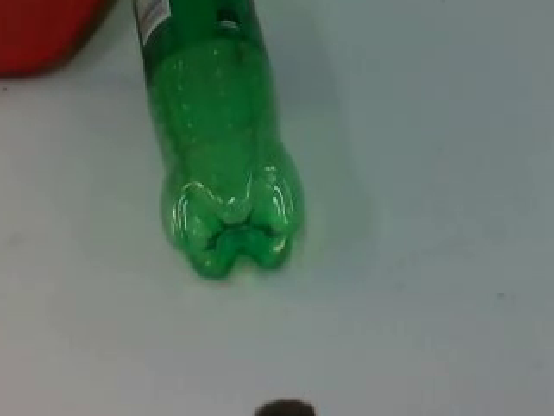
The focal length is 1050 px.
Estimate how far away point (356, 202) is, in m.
0.502
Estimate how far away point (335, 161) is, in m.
0.519
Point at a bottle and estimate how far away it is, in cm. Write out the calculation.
Pixel: (230, 202)
Opposite edges: (149, 91), (272, 75)
Size in the image = √((272 − 149)² + (91 − 75)²) = 124 px
True size ≈ 5.8 cm
Distance = focal length × true size / size in the image = 1050 × 5.8 / 124 = 49.1 cm
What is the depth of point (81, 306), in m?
0.467
